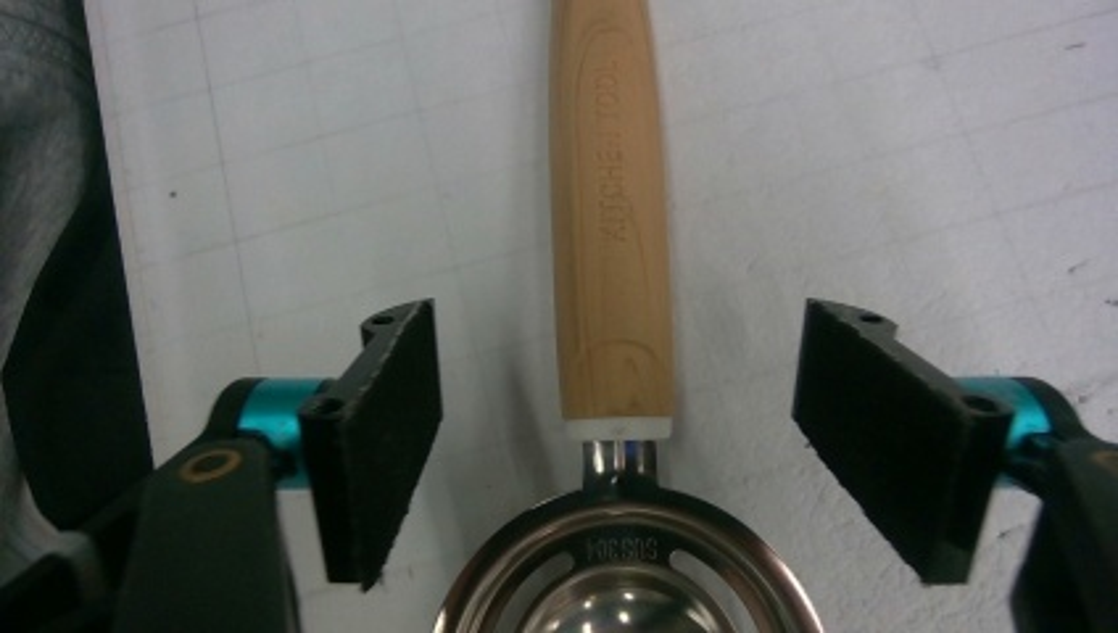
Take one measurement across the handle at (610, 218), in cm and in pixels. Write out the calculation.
Physical size ≈ 2.2 cm
Opposite edges: (551, 221), (664, 216)
Apparent size = √((664 − 551)² + (221 − 216)²) = 113 px
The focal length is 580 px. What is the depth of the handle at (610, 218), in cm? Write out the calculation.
Distance = focal length × physical size ÷ apparent size = 580 × 2.2 ÷ 113 = 11.3 cm
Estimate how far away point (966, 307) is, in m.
0.122
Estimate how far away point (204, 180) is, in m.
0.133
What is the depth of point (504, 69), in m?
0.134
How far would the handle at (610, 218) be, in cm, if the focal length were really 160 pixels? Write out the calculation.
Distance = focal length × physical size ÷ apparent size = 160 × 2.2 ÷ 113 = 3.1 cm
